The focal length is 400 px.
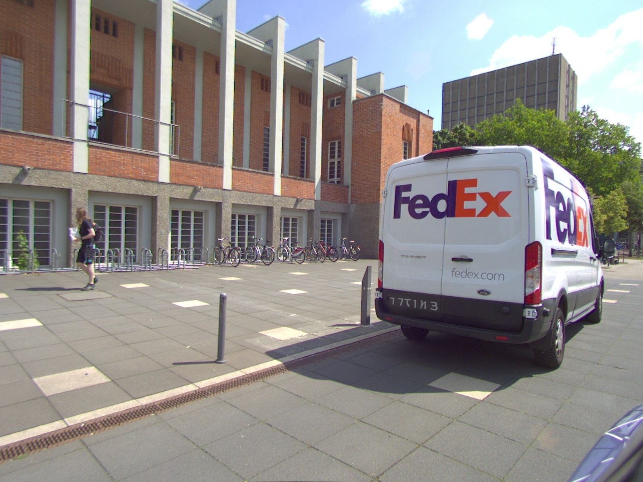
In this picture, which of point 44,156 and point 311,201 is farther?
point 311,201

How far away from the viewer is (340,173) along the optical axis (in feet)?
79.5

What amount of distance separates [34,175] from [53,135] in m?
3.31

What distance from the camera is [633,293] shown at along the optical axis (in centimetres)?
1195

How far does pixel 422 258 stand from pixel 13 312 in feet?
21.9

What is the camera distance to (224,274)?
12840 millimetres

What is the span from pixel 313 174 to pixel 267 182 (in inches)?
135

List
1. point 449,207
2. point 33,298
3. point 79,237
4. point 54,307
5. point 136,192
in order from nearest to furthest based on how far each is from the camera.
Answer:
point 449,207, point 54,307, point 33,298, point 79,237, point 136,192

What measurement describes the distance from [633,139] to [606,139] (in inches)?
140

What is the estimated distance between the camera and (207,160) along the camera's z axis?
1931cm

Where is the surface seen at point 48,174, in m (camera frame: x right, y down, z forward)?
(-8.69, -2.03, 12.16)

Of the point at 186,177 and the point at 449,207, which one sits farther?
the point at 186,177

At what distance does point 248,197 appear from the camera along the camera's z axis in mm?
18168

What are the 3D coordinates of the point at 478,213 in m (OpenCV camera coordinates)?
(1.76, -0.30, 4.62)

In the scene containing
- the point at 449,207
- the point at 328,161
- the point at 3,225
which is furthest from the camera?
the point at 328,161

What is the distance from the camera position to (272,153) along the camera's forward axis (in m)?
19.3

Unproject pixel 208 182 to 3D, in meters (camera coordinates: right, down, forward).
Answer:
(-4.77, -2.37, 16.52)

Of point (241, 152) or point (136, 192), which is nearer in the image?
point (136, 192)

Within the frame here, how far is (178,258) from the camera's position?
13.8 m

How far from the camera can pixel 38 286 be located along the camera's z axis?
9091mm

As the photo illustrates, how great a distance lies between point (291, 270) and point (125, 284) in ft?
20.8

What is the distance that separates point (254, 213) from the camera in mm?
19408

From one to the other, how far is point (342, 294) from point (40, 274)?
8.71 m
